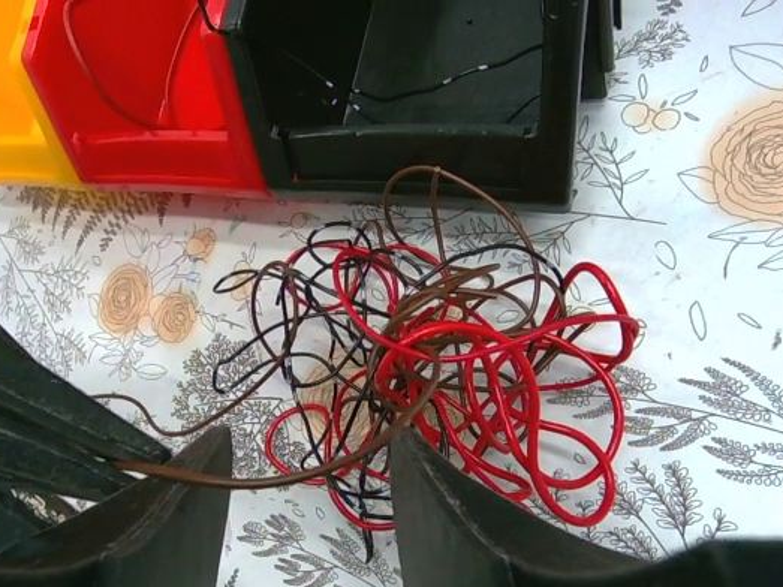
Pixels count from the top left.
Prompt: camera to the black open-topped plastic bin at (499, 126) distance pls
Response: Approx. 18.6cm

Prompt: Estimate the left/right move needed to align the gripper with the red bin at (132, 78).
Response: Left by 9.7cm

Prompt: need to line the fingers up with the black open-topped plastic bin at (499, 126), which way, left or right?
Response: Right

